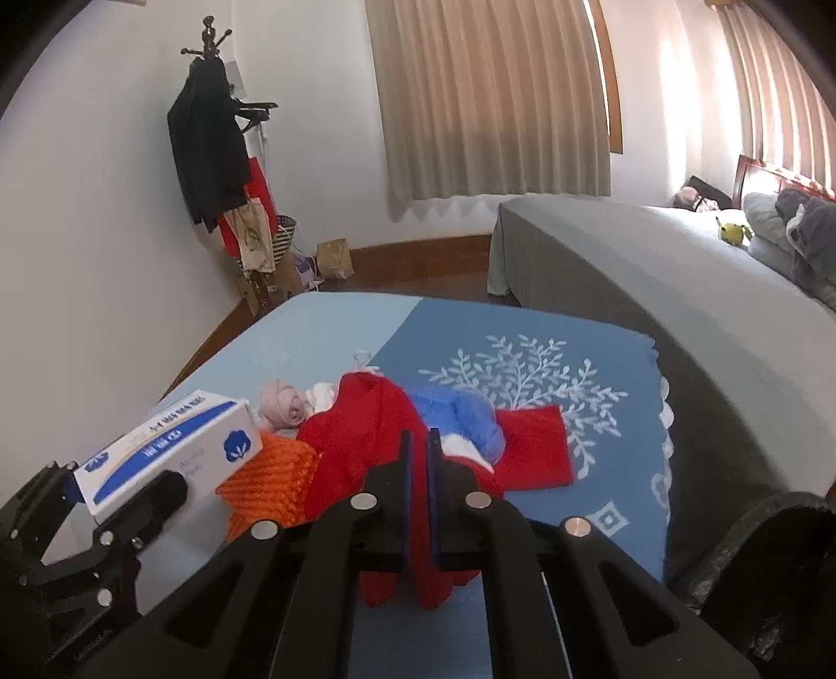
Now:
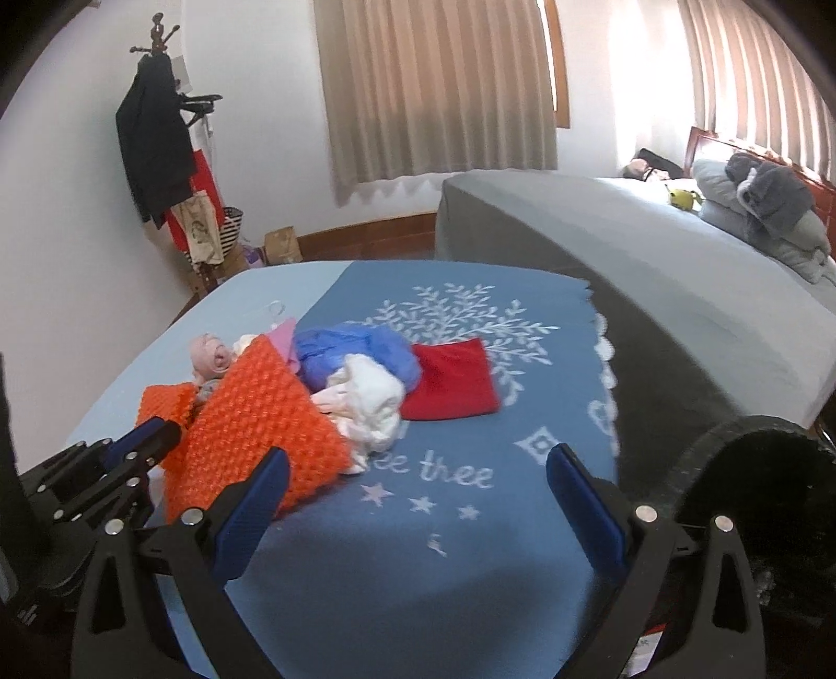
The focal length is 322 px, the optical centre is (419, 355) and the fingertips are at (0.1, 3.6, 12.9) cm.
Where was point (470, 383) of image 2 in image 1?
[548, 453]
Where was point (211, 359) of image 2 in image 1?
[285, 411]
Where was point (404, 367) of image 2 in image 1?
[491, 440]
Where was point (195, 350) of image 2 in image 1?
[268, 399]
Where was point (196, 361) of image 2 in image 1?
[268, 410]
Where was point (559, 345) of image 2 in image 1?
[628, 414]
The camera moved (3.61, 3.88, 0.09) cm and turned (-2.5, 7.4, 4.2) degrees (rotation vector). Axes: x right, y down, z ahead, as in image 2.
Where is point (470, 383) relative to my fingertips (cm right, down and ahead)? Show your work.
Match in image 1: (548, 453)
Lens distortion: too large to triangulate
Estimated depth ≈ 23.8 cm
Right of the camera = (x − centre x) × depth ÷ focal length = (470 − 419) × 23.8 ÷ 322 = 3.8 cm
Down from the camera = (y − centre y) × depth ÷ focal length = (383 − 355) × 23.8 ÷ 322 = 2.1 cm
From the fingertips = (right, down, depth) − fingertips = (3.8, 2.1, 23.8) − (0.1, 3.6, 12.9) = (3.7, -1.5, 10.9) cm
Between the fingers? no
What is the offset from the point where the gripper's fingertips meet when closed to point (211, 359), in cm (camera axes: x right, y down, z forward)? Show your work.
Match in image 1: (285, 411)
Lens distortion: too large to triangulate
Estimated depth ≈ 21.3 cm
Right of the camera ≈ -16.2 cm
Down from the camera ≈ 0.2 cm
From the fingertips = (right, down, depth) − fingertips = (-16.2, 0.2, 21.3) − (0.1, 3.6, 12.9) = (-16.3, -3.4, 8.4) cm
Between the fingers? no
